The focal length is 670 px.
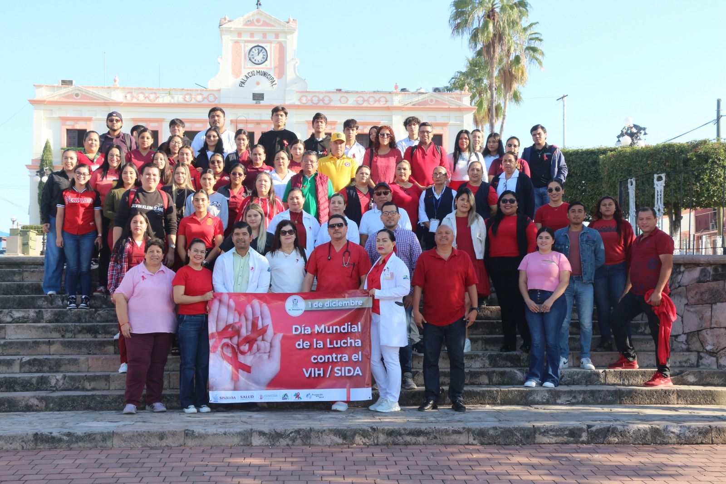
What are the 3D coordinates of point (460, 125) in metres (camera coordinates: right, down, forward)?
(5.73, -6.83, 39.62)

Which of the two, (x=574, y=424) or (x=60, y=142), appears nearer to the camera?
(x=574, y=424)

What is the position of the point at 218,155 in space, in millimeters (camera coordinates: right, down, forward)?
(-1965, -1173, 9180)

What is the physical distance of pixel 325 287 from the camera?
720cm

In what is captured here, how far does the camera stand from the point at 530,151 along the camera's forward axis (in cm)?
1022

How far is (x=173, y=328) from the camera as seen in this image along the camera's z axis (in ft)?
23.0

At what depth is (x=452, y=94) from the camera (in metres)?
39.3

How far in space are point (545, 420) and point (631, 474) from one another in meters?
1.26

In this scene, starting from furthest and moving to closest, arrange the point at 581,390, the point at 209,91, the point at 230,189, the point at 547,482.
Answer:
the point at 209,91 → the point at 230,189 → the point at 581,390 → the point at 547,482

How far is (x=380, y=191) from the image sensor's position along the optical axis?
326 inches

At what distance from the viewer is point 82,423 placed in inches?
248

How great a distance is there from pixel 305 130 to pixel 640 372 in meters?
33.2

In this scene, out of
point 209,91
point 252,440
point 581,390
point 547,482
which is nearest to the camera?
point 547,482

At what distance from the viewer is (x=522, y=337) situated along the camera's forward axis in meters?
8.12

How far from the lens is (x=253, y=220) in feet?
24.6

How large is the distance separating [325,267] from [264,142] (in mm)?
4034

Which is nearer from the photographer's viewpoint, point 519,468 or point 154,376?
point 519,468

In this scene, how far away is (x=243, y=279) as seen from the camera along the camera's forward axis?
7.09m

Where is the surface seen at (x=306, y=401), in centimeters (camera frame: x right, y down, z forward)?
(-59, 166, 704)

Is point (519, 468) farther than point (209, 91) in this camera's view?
No

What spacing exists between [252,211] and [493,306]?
12.1 feet

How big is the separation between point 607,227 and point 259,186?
170 inches

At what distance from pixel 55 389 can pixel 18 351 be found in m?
1.02
